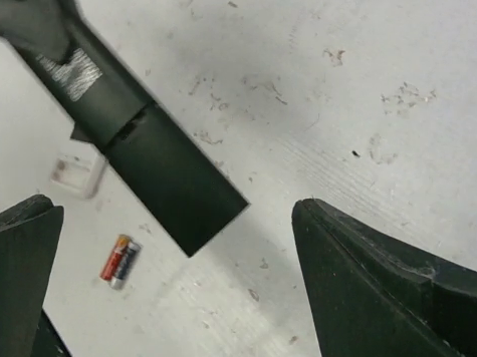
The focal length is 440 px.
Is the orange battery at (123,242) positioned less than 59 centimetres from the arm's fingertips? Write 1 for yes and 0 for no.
1
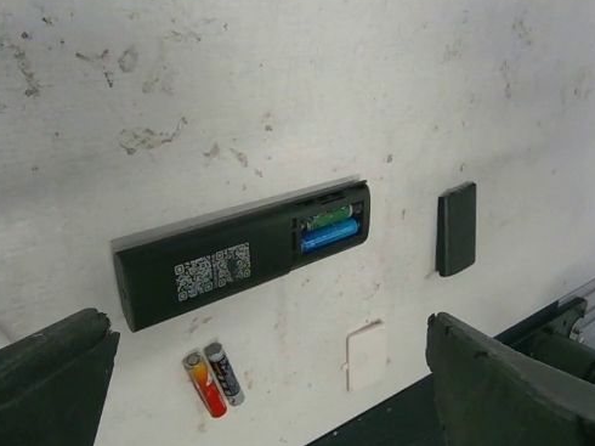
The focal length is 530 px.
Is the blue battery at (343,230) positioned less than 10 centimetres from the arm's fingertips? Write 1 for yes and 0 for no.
0
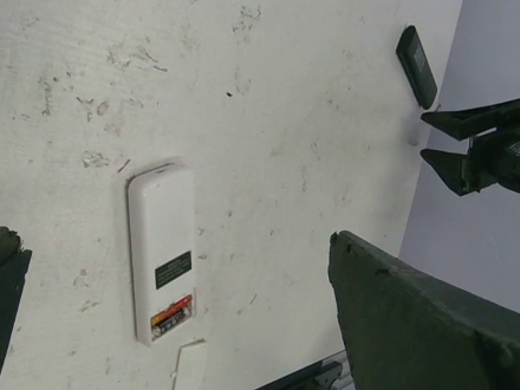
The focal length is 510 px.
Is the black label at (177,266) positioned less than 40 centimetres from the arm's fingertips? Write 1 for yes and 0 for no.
1
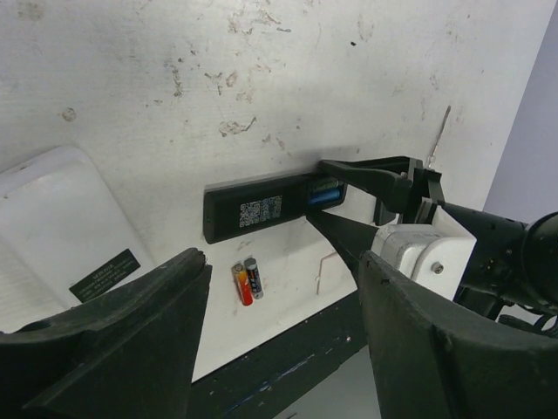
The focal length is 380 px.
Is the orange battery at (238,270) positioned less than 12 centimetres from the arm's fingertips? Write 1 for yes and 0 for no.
0
